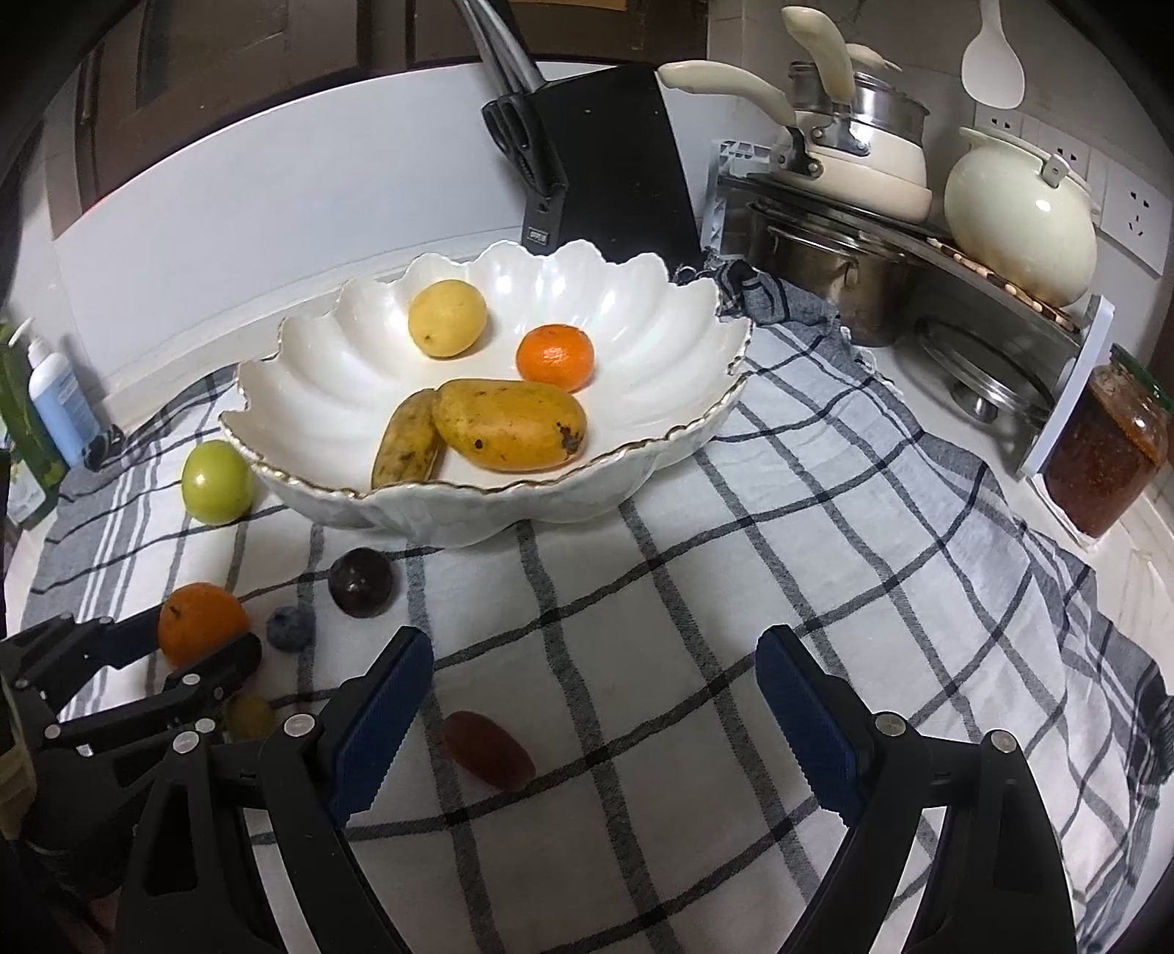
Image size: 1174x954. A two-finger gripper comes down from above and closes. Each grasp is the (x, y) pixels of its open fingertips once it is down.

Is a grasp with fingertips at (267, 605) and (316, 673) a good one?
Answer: Yes

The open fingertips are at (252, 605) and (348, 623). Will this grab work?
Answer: No

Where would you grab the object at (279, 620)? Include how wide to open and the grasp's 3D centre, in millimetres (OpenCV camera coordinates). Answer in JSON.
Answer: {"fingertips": [[247, 622], [343, 640]], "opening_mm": 58, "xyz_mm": [-132, 55, 159]}

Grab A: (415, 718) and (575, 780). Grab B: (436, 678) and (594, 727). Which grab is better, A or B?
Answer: A

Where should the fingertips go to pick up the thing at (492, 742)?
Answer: [[455, 798], [522, 707]]

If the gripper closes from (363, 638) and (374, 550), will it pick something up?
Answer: Yes

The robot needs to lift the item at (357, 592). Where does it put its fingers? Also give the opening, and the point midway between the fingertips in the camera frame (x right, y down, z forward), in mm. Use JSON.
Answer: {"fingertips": [[320, 623], [414, 557]], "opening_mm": 52, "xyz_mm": [-97, 37, 175]}

